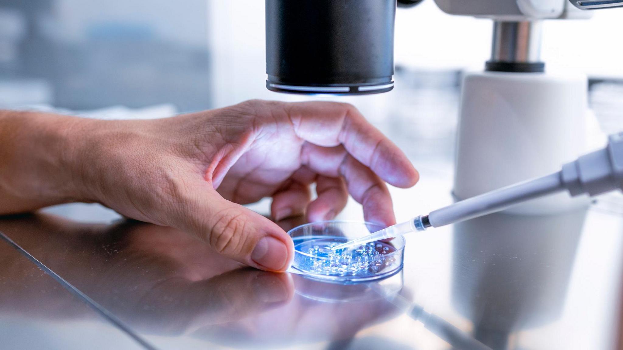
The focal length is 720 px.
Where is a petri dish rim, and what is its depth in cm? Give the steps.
Location: (348, 279)
Edge pixels: (294, 250), (401, 257)
Size in the image = sqrt((401 - 294)^2 + (257 - 250)^2) = 107 px
Real size ≈ 5.7 cm
Depth = focal length * real size / size in the image = 720 * 5.7 / 107 = 38.4 cm
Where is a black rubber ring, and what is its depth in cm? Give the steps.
Location: (515, 66)
Edge pixels: (486, 66), (544, 68)
Size in the image = sqrt((544 - 486)^2 + (68 - 66)^2) = 58 px
Real size ≈ 4.0 cm
Depth = focal length * real size / size in the image = 720 * 4.0 / 58 = 49.7 cm
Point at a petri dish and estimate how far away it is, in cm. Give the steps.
Location: (346, 258)
Edge pixels: (294, 246), (402, 259)
Size in the image = sqrt((402 - 294)^2 + (259 - 246)^2) = 109 px
Real size ≈ 6.0 cm
Depth = focal length * real size / size in the image = 720 * 6.0 / 109 = 39.6 cm
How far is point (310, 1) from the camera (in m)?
0.335
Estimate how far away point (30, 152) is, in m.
0.487
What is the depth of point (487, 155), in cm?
49.6
